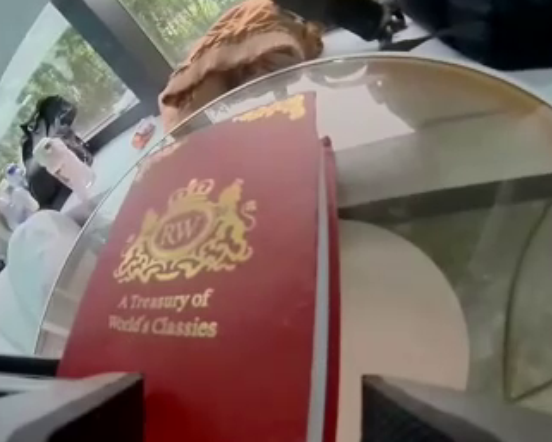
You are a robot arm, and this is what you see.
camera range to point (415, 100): 25 centimeters
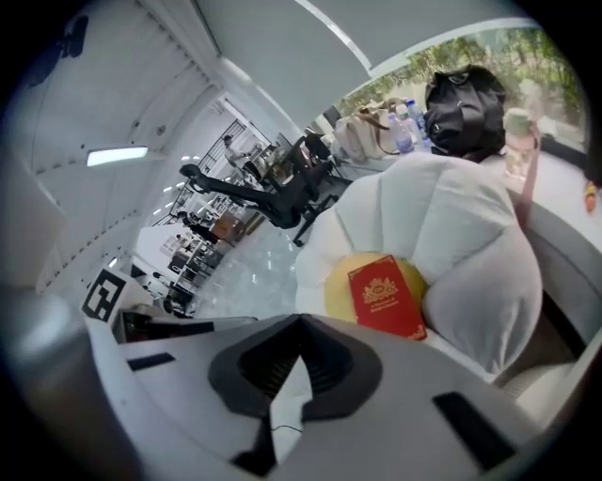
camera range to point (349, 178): 128 centimeters
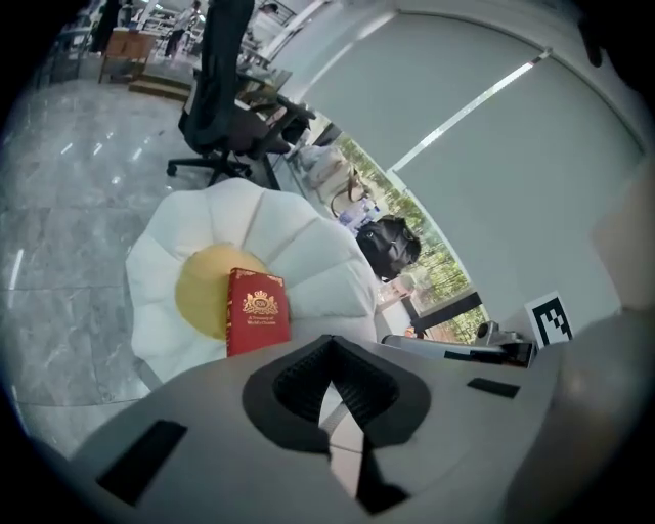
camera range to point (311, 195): 91 centimeters
